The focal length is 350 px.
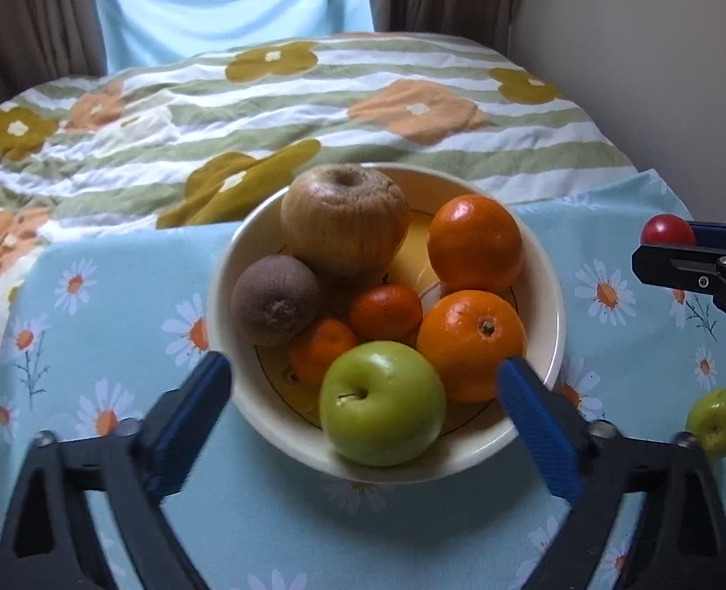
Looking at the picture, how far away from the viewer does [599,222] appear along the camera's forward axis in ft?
0.847

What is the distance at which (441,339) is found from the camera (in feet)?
0.505

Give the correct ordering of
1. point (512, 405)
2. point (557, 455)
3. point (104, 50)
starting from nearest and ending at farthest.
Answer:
point (557, 455)
point (512, 405)
point (104, 50)

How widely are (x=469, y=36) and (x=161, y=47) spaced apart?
127.0 centimetres

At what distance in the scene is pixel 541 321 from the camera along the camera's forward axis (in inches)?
7.16

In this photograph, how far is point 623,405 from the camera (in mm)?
175

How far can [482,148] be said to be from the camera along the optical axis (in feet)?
1.929

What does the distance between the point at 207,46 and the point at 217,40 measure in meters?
0.050

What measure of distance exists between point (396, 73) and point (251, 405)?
85.5 cm

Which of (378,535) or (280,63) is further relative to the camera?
(280,63)

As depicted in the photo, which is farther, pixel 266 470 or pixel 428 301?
pixel 428 301

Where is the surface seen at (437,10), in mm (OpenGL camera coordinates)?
(288, 1075, -970)

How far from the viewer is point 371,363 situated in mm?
134

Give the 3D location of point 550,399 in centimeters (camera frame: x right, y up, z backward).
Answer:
(5.3, -3.1, -8.5)

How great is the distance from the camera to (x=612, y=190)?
0.302m

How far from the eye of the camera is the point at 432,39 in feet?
2.954

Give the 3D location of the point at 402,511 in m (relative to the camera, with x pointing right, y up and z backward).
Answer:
(0.020, -0.114, -0.154)

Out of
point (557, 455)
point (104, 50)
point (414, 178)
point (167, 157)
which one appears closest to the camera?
point (557, 455)

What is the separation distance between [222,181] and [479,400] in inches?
20.97

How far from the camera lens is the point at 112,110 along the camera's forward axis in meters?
0.695

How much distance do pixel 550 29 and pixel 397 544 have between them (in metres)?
1.341

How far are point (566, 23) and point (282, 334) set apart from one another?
4.039 ft
